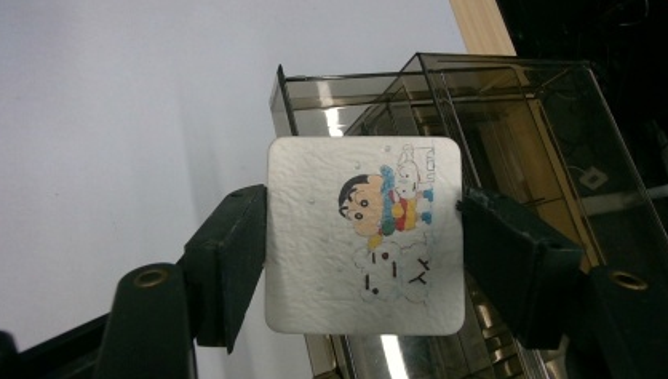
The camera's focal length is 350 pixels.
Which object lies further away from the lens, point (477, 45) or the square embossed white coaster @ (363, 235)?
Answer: point (477, 45)
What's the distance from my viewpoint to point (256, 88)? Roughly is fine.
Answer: 25 cm
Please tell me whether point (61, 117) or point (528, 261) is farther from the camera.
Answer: point (61, 117)
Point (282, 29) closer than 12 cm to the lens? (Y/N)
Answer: N
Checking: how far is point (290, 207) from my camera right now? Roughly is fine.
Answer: 10 cm
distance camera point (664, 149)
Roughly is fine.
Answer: 140 cm
